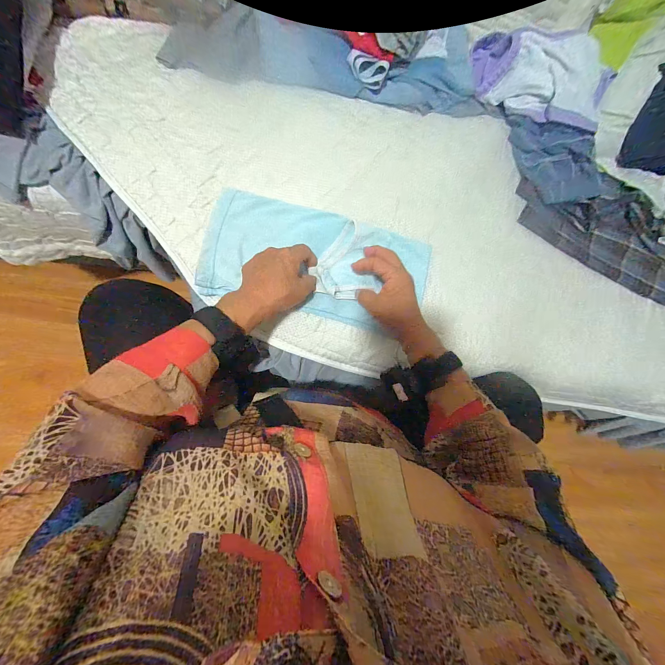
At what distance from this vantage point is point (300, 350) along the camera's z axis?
0.414 meters

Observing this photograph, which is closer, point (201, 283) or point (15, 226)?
point (201, 283)

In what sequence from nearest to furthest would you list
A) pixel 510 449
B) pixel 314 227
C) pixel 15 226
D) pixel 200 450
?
1. pixel 200 450
2. pixel 510 449
3. pixel 314 227
4. pixel 15 226

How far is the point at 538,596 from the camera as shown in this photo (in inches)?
7.13

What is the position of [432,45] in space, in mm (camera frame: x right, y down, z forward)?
(170, -486, 492)

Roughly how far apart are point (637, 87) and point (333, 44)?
523mm

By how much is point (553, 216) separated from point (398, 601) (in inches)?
23.74

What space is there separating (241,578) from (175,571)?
35 millimetres

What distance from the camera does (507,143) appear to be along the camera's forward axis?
506 mm

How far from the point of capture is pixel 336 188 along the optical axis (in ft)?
1.541

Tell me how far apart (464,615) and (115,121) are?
676mm

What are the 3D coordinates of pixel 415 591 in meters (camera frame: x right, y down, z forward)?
(0.045, 0.139, 0.156)

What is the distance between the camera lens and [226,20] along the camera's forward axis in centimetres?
45.4

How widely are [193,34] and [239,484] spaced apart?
0.652 metres

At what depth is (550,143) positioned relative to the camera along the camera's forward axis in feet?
1.584

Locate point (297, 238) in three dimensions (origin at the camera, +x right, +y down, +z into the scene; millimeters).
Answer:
(-51, -137, 423)

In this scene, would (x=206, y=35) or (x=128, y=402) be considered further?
(x=206, y=35)

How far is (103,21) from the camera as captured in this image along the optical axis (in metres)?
0.463

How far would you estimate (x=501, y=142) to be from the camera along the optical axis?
50.8 centimetres

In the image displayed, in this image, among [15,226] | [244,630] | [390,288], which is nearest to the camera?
[244,630]

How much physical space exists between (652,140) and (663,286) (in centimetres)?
26.4

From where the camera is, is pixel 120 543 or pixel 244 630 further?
pixel 120 543

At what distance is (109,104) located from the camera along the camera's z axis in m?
0.438
